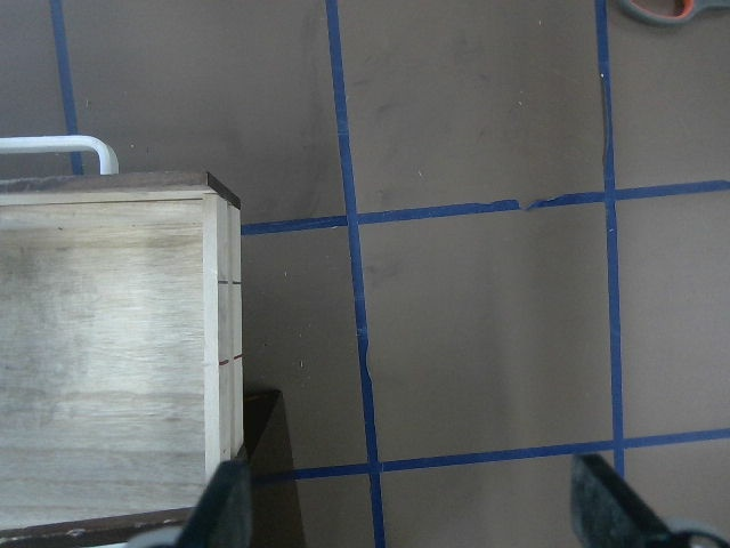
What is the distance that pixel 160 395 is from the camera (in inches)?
14.93

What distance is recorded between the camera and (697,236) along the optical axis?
0.490 meters

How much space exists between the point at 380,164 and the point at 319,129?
0.206 feet

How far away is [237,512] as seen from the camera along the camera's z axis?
0.433 feet

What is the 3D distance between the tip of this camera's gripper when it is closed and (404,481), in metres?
0.382

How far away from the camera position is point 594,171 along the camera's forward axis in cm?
48.2

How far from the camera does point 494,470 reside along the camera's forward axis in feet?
1.687

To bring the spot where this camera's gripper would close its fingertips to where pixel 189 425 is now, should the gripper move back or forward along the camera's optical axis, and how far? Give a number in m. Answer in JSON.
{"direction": "forward", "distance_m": 0.218}

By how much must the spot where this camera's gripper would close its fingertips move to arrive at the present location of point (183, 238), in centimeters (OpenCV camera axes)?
(-14.6, -8.6, 22.5)

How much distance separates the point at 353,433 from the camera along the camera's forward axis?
50.9cm

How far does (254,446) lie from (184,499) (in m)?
0.061

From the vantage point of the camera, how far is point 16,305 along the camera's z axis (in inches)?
15.06

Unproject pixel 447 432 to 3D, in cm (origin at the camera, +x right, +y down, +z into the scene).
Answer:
(7.8, 15.0, 50.9)

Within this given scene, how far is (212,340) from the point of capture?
0.333 meters

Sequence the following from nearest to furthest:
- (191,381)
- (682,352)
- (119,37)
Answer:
1. (191,381)
2. (119,37)
3. (682,352)

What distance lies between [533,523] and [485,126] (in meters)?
0.385

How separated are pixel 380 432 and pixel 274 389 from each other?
0.359 ft

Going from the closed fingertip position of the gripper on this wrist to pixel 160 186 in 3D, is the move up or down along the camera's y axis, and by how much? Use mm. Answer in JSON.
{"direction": "up", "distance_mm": 112}

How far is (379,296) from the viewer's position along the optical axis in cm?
49.4

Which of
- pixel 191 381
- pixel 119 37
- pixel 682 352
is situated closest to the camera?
pixel 191 381

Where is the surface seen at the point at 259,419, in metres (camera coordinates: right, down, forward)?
(-0.088, 0.117, 0.434)

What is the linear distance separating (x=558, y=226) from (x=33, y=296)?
43.5 centimetres

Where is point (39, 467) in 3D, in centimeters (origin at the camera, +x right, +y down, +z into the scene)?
(-23.4, 13.7, 37.7)

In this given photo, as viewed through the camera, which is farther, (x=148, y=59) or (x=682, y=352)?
(x=682, y=352)

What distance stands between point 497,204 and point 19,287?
0.393 metres

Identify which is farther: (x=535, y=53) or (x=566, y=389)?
(x=566, y=389)

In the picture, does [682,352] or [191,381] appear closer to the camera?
[191,381]
